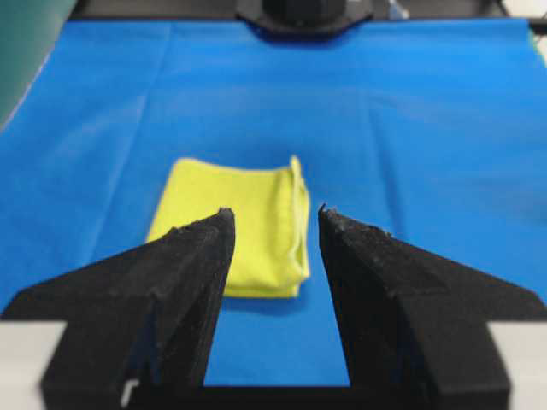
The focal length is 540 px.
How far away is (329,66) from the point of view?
716mm

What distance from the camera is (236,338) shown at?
435 mm

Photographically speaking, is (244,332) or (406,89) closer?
(244,332)

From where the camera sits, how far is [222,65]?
2.389 ft

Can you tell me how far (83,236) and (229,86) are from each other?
282mm

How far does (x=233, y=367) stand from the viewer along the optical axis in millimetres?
417

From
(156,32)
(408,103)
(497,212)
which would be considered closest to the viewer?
(497,212)

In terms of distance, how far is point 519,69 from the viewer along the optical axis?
27.18 inches

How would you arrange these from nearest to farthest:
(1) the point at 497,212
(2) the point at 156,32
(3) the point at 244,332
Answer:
(3) the point at 244,332
(1) the point at 497,212
(2) the point at 156,32

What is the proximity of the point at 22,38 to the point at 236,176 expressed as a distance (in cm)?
37.4

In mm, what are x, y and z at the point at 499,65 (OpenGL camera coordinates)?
(304, 176, -698)

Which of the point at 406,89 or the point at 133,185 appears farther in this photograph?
the point at 406,89

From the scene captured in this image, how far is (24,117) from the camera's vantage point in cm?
65.9

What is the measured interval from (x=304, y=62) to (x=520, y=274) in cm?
39.3

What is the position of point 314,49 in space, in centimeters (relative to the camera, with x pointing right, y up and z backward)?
(6.9, 21.0, -74.7)

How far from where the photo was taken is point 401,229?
1.680 ft

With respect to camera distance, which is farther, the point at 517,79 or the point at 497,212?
the point at 517,79

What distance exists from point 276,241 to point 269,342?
90 mm

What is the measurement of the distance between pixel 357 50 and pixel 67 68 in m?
0.395

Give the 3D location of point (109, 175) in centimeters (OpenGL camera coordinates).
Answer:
(-16.4, 2.8, -57.9)

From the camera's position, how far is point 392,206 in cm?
53.4

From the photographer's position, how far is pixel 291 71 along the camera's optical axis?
71.2cm

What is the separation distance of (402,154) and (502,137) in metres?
0.117
